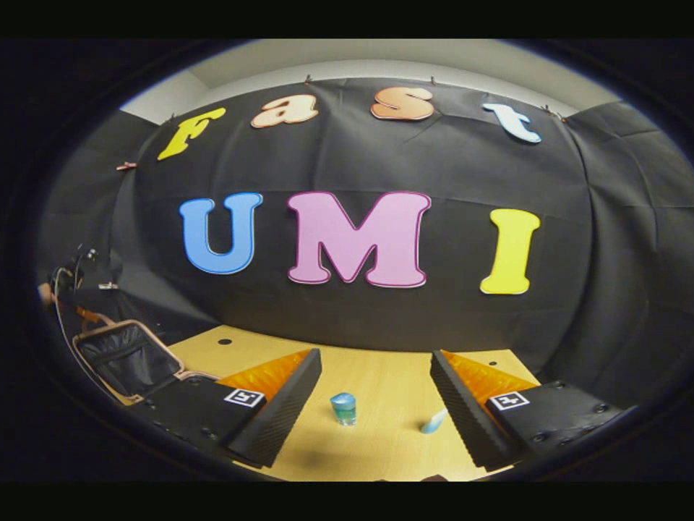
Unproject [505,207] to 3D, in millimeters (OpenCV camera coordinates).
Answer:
(444, -188, 482)

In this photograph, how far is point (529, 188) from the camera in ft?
1.481

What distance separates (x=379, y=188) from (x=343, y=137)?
0.720ft

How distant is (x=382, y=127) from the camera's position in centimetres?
51.6

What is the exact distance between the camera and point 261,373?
0.099 metres

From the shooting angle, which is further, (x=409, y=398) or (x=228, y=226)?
(x=228, y=226)

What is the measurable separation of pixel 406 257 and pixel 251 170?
22.43 inches

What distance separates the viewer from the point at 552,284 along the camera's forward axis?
47.2 cm

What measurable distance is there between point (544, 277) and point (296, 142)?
36.33 inches

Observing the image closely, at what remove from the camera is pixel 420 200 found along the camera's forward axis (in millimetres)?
527

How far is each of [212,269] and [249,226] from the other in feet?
0.773

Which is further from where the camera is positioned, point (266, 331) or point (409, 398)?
point (266, 331)

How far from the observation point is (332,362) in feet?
1.949

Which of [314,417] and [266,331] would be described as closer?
[314,417]

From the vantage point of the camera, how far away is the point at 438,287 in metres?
0.558

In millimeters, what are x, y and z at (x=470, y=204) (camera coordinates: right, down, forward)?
(328, -182, 504)

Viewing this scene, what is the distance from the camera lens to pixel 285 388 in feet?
0.276
